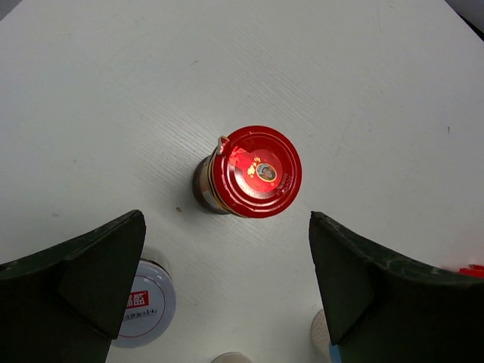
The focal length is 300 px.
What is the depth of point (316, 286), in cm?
36.0
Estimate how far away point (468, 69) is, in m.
0.455
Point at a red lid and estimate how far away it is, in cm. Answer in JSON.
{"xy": [255, 170], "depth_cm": 20.5}
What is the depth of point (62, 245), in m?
0.097
